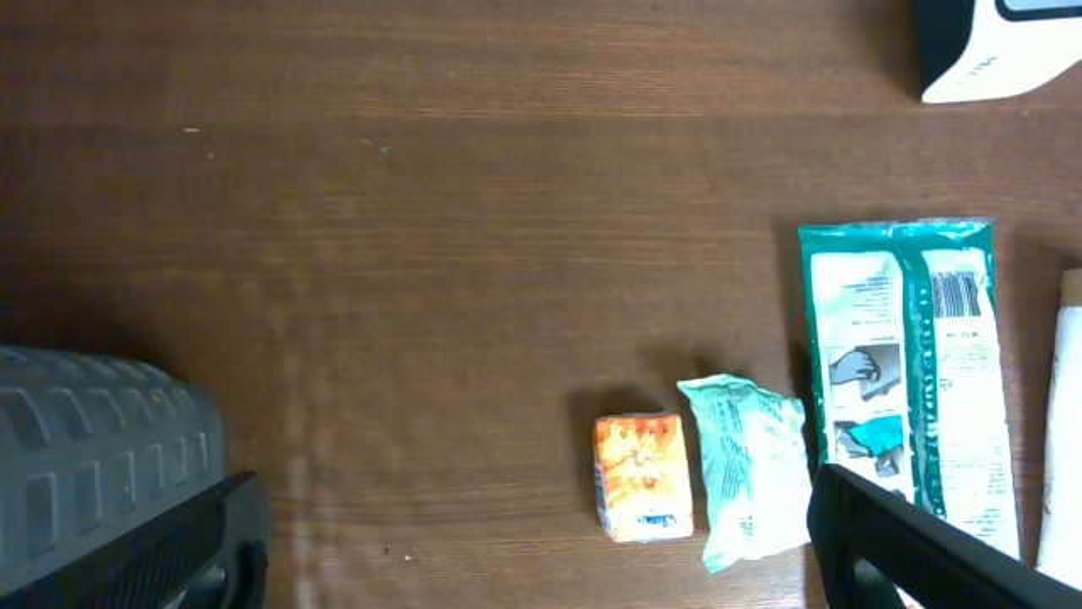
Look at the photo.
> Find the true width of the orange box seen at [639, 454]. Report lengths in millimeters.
It's about 57 millimeters across.
